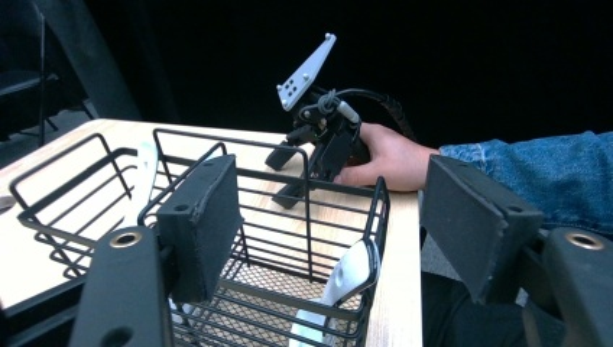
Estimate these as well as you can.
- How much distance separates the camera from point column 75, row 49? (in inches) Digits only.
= 49.0
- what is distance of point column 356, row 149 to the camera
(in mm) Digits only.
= 372
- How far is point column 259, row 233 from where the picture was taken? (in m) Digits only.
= 0.337
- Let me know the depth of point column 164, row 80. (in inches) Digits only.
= 56.7
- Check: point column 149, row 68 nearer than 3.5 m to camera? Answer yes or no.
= Yes
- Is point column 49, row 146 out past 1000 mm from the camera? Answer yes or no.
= No
